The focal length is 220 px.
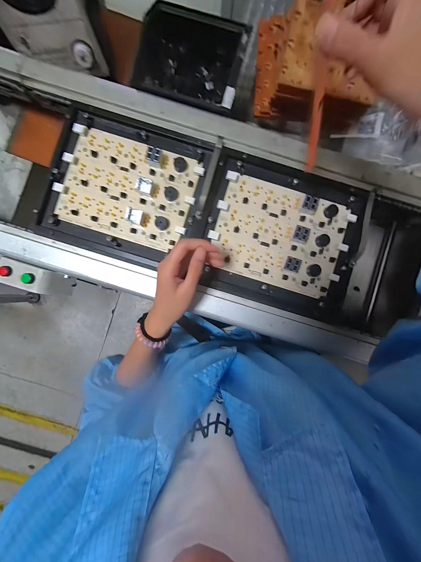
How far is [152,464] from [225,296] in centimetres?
23.6

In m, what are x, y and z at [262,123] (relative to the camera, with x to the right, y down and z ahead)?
(0.115, -0.346, 0.479)

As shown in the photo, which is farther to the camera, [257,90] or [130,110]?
[257,90]

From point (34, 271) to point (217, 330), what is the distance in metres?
0.359

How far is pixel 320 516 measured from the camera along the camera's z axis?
139 millimetres

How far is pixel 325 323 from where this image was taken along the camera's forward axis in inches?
14.61

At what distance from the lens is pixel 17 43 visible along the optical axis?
1.252ft

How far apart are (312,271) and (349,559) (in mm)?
318

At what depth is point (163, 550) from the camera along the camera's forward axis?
151 mm

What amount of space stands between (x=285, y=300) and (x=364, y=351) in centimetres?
15.4

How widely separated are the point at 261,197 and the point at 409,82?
0.221 metres

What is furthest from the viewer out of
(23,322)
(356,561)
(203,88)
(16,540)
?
(23,322)

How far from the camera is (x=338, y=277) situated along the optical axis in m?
0.367

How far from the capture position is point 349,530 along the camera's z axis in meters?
0.132

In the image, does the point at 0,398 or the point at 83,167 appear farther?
the point at 0,398

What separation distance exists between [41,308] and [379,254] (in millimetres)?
1366

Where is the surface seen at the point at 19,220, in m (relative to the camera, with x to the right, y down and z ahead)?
(-0.423, -0.135, 0.481)

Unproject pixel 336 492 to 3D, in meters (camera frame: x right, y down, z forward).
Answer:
(0.086, 0.143, 0.148)

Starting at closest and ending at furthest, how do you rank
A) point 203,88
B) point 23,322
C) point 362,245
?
point 362,245 → point 203,88 → point 23,322

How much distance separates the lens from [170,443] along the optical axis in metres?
0.200

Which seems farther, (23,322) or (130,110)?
(23,322)

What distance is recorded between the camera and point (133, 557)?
0.145m

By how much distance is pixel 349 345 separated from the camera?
367 mm
